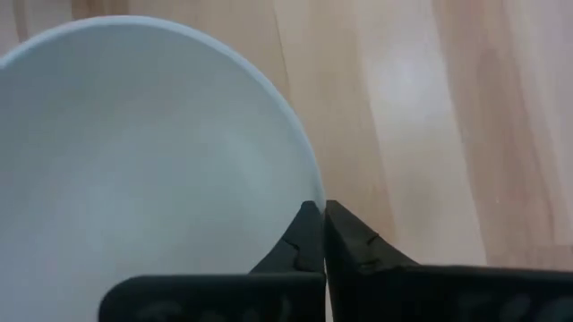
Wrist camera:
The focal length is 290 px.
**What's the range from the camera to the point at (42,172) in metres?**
0.126 metres

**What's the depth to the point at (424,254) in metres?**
0.163 metres

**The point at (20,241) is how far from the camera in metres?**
0.125 metres

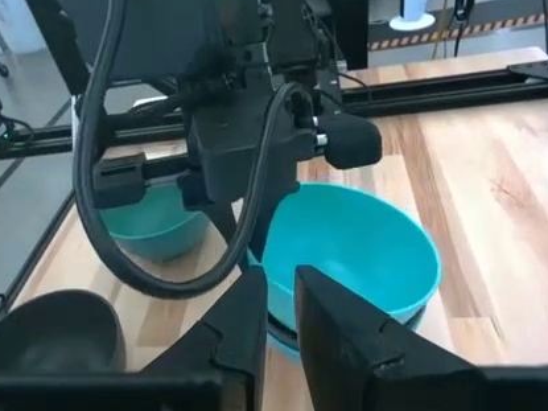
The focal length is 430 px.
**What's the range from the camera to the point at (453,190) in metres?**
0.547 metres

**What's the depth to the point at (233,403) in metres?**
0.037 metres

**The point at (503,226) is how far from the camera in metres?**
0.493 metres

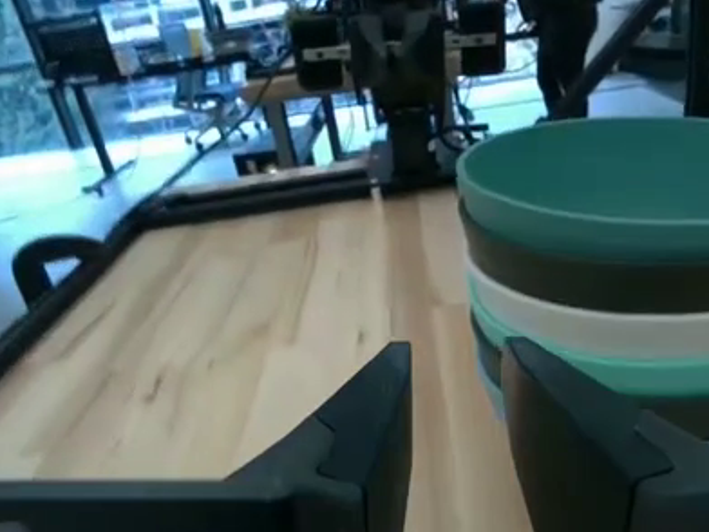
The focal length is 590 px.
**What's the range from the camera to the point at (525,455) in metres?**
0.089 metres

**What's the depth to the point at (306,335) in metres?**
0.476 metres

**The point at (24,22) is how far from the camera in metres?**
4.500 metres

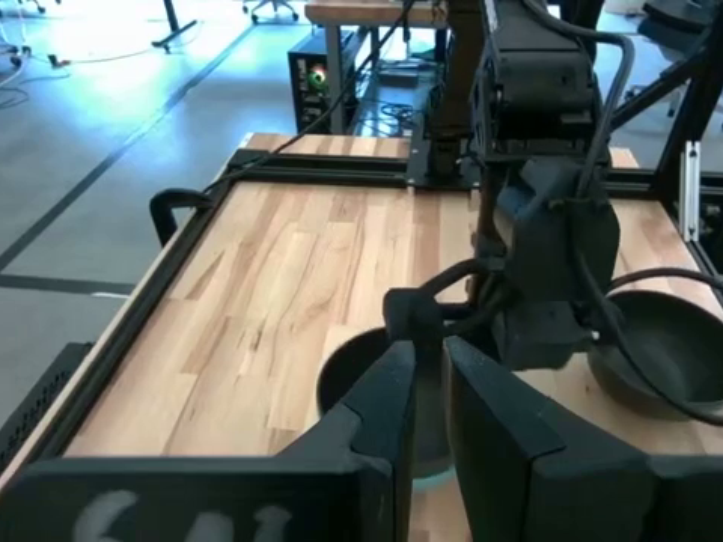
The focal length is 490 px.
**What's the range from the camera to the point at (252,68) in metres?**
3.999 metres

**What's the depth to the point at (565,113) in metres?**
0.306 metres

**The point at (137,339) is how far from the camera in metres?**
0.596 metres

